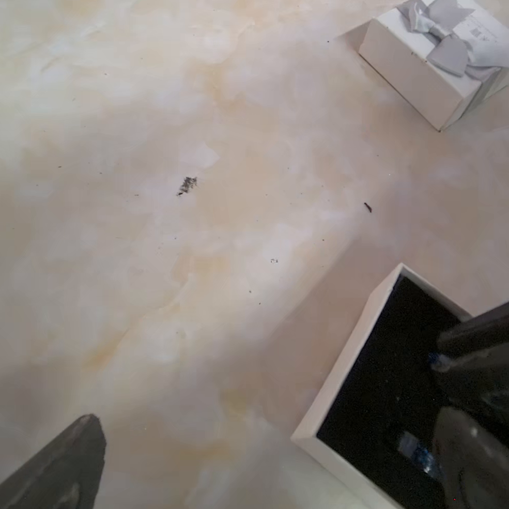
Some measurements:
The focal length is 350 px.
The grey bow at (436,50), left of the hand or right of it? right
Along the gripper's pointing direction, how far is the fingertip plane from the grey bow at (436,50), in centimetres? 16.8
